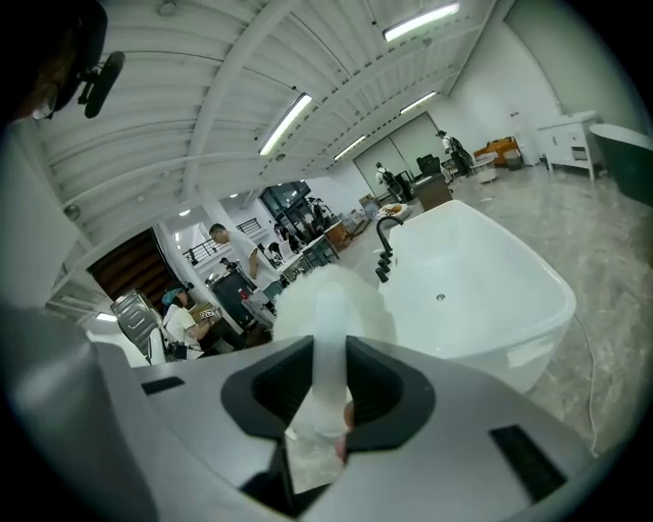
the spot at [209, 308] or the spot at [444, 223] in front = spot at [444, 223]
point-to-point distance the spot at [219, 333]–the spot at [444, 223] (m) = 2.76
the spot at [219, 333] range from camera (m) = 1.54
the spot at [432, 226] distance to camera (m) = 1.35
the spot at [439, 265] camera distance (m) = 1.28
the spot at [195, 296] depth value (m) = 2.10
